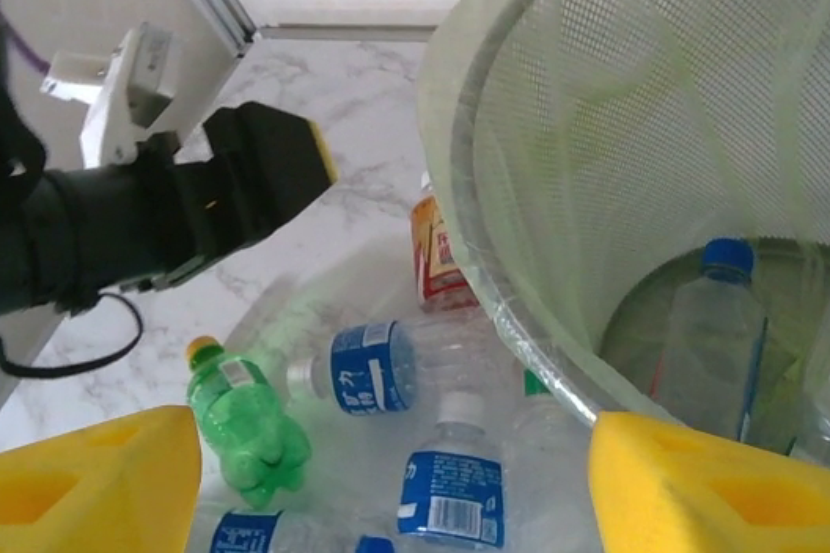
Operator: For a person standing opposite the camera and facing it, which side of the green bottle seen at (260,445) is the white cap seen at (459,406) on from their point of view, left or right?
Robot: left
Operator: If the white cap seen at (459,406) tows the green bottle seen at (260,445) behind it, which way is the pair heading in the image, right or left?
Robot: right
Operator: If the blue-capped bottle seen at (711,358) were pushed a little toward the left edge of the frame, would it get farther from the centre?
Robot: no
